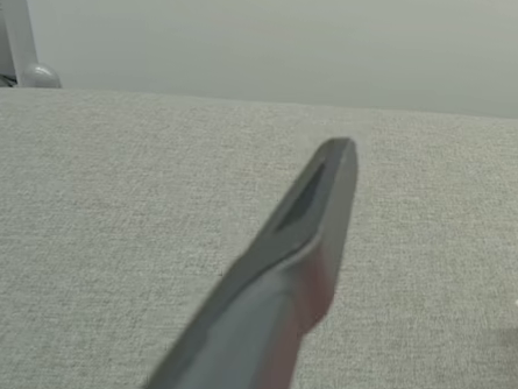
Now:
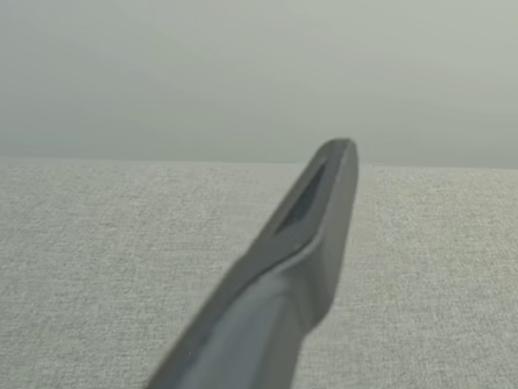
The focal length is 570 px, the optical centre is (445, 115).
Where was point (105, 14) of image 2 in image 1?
out of view
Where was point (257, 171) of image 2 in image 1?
[347, 112]
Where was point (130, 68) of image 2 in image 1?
[221, 21]
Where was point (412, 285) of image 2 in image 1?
[495, 209]
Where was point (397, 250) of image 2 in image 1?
[479, 181]
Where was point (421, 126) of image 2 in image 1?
[487, 86]
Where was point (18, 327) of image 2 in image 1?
[162, 220]
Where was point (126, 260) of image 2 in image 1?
[245, 174]
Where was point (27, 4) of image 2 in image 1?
out of view
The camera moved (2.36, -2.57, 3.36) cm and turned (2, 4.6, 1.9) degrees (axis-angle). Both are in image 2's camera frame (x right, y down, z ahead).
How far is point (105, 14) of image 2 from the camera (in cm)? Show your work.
In image 1: out of view, so can't triangulate
Estimated depth ≈ 58.6 cm
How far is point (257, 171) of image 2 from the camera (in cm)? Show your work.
In image 1: (347, 112)
Lens distortion: small
Without the rotation = (347, 112) rotated by (-2, -4.6, -1.9) degrees = (299, 136)
Disparity in x = 299 − 257 = 42 px
Pixels from centre = 299 − 445 = -146 px
Depth = (focal length × move right − pixels from centre × move ahead) ÷ disparity = (570 × 2.36 − (-146) × 3.36) ÷ 42 = (1345.2 − (-490.56)) ÷ 42 = 1835.76 ÷ 42 = 43.7 cm
